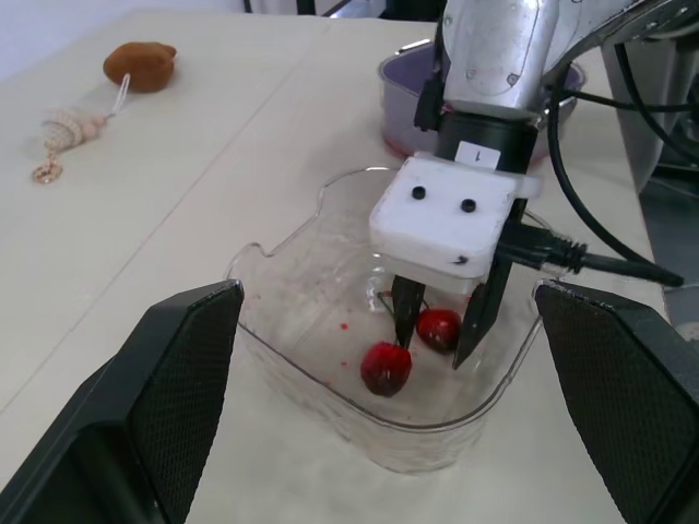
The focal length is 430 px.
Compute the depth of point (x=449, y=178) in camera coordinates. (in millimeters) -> I'd estimate 161mm.
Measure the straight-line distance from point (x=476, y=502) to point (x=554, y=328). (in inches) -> Around 6.2in, point to point.
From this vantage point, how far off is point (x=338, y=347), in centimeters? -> Roughly 26.9cm from the viewpoint.
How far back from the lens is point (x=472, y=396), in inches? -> The depth is 9.6in.
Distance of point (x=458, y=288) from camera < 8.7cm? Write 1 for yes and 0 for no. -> 0
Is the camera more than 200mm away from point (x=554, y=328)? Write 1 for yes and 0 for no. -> 0
